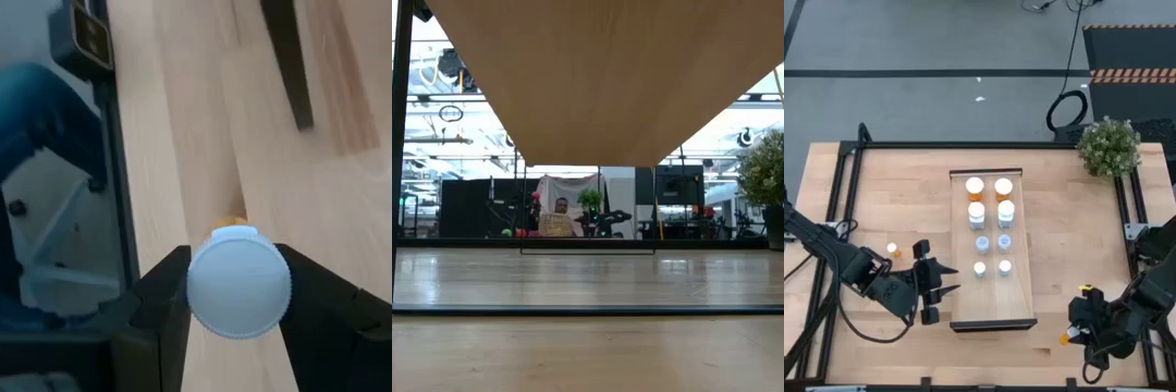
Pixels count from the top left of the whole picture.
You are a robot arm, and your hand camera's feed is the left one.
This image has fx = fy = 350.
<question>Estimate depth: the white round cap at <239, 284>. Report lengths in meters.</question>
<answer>0.081 meters.</answer>
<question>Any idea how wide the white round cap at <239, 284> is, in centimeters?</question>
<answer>2.5 centimeters.</answer>
